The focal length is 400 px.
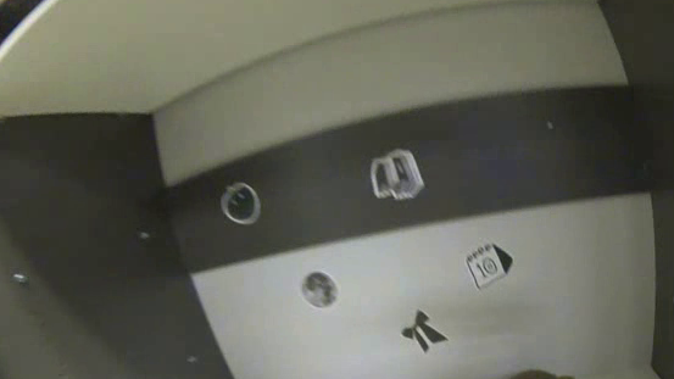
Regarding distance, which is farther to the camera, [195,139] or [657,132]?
[195,139]

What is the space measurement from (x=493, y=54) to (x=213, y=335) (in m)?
0.469

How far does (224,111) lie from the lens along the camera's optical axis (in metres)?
0.425

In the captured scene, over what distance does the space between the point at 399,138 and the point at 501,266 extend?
0.168m

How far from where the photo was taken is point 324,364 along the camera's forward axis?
395mm

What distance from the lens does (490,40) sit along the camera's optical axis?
33.8 centimetres

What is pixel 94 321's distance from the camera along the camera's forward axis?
0.290 meters

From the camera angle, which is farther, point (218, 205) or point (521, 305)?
point (218, 205)

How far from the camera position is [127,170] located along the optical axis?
0.396 m

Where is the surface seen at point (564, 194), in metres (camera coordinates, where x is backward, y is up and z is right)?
(-0.314, 0.005, 0.204)

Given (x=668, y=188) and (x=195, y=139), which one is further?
(x=195, y=139)

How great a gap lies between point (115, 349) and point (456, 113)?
1.311ft

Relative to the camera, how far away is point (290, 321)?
0.406 meters

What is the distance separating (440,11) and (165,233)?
39.5 cm

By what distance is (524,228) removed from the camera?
1.072ft

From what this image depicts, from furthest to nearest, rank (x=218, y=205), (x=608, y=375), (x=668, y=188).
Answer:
(x=218, y=205) → (x=608, y=375) → (x=668, y=188)

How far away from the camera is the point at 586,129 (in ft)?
1.004

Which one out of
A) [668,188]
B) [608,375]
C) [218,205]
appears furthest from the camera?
[218,205]

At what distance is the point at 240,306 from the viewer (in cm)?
42.4

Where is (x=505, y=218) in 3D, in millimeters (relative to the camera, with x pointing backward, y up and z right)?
(-333, -26, 153)

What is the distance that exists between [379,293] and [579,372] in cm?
23.5

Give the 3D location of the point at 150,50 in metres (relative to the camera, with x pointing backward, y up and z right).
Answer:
(-0.301, 0.151, -0.168)

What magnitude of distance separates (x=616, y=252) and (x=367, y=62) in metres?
0.319
